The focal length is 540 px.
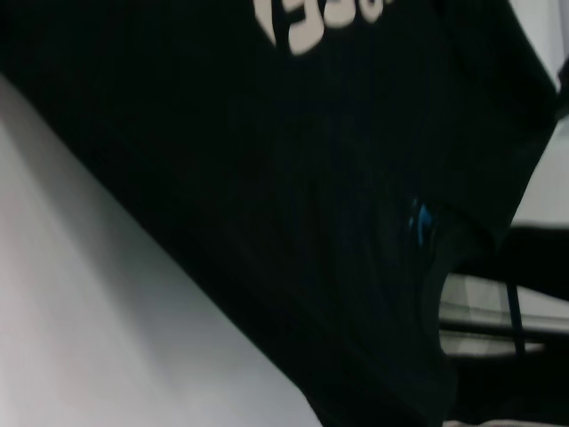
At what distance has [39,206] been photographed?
15.8 centimetres

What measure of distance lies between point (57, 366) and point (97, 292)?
0.024 metres

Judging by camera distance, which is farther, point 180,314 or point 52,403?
point 180,314

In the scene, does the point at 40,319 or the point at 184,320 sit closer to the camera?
the point at 40,319

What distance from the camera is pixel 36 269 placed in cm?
15.6

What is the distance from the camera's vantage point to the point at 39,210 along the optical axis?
15.8 centimetres

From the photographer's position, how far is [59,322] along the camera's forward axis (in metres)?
0.161

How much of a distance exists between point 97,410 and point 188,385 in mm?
37

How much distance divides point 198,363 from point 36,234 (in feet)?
0.258

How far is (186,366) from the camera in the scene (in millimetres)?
198

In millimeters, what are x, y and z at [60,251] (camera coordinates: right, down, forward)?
(-65, 10, 162)

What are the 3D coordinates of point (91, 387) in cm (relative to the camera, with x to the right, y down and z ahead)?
(-5.8, 5.3, 16.8)

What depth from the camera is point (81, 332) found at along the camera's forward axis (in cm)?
16.6

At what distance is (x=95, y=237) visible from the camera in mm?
171

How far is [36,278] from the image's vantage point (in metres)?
0.156
